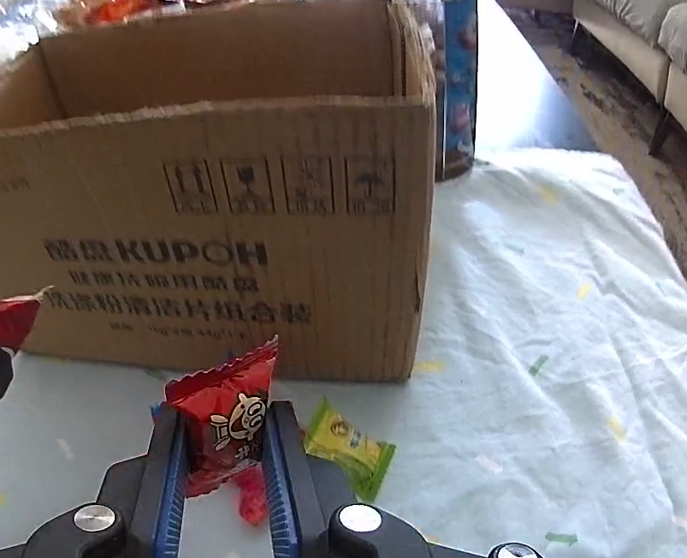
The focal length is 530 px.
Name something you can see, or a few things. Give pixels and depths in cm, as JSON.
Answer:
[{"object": "small red cartoon snack packet", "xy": [229, 422], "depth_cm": 10.5}, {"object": "box", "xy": [216, 216], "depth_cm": 19.0}, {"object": "green candy packet", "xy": [349, 443], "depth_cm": 21.8}, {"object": "tall blue canister", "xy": [456, 80], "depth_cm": 34.0}, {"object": "pale patterned cloth", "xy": [559, 371], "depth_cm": 26.3}]

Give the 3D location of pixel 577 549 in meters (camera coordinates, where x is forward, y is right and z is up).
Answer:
(0.193, 0.108, -0.114)

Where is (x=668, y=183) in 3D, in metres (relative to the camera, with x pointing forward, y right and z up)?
(1.084, 0.800, 0.217)

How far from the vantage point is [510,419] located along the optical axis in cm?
24.3

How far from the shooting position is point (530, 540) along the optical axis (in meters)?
0.198

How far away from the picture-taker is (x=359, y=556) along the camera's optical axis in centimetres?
7.3

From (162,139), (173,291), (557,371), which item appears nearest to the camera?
(162,139)

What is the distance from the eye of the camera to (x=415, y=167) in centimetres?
17.3

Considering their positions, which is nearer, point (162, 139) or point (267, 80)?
point (162, 139)

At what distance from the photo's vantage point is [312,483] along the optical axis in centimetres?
8.9

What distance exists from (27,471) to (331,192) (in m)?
0.203

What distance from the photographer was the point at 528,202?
364 millimetres

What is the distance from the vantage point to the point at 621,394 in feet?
0.816

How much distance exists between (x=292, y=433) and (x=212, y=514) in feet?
0.448

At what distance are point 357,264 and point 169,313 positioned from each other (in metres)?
0.092

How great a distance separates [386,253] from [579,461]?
14.0 centimetres

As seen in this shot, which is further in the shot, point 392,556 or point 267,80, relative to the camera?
point 267,80

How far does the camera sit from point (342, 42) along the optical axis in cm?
27.8
